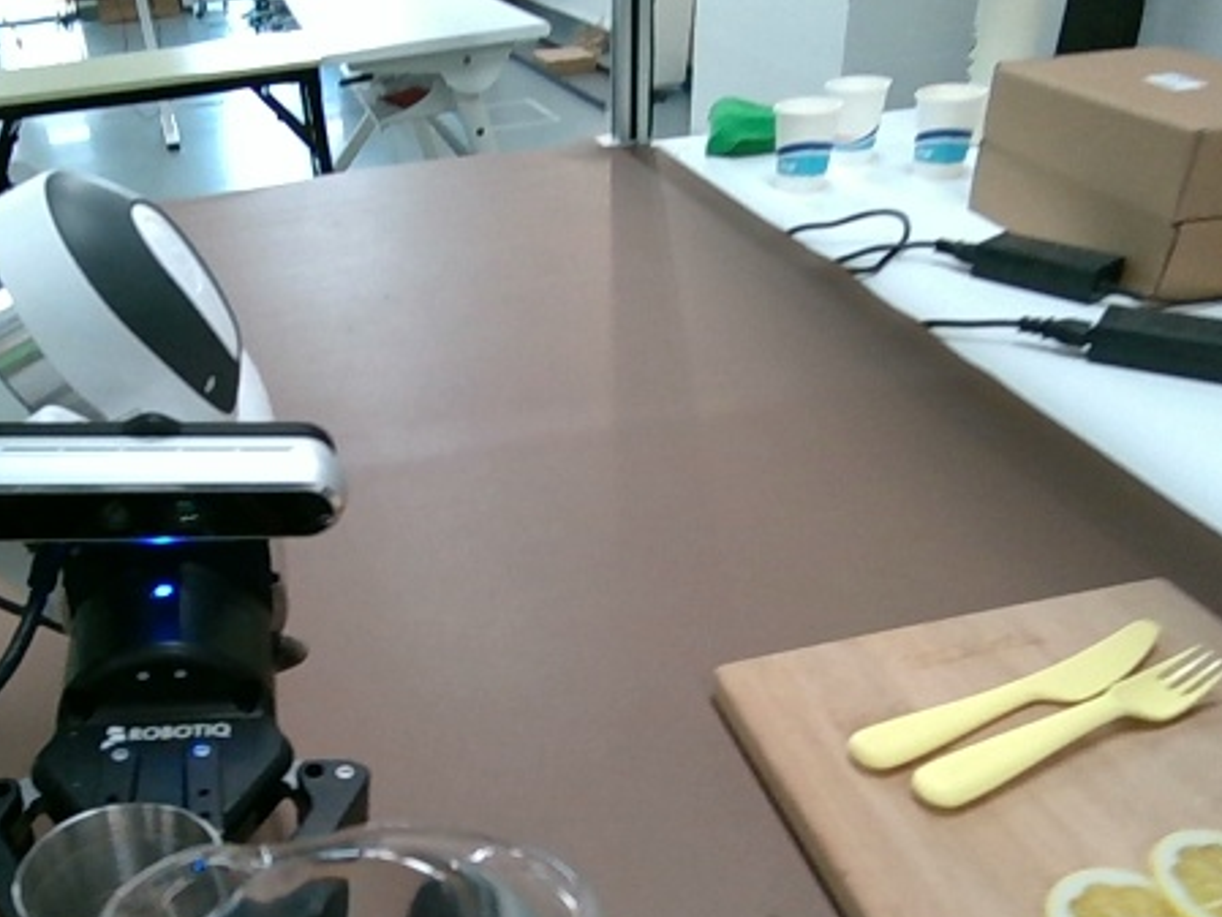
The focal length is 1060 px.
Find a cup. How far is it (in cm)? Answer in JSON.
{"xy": [804, 115], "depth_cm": 112.5}
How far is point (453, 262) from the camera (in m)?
1.034
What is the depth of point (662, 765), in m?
0.470
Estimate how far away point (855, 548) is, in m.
0.593
